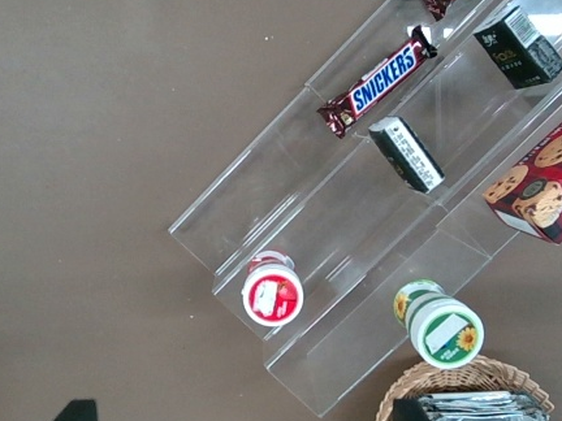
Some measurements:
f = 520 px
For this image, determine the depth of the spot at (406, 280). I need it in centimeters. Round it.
52

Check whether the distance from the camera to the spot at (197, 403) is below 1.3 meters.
Yes.

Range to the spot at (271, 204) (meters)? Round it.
0.60

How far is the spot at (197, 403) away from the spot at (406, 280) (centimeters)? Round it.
31

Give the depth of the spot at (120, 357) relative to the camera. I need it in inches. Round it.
25

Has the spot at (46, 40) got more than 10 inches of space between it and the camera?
Yes.

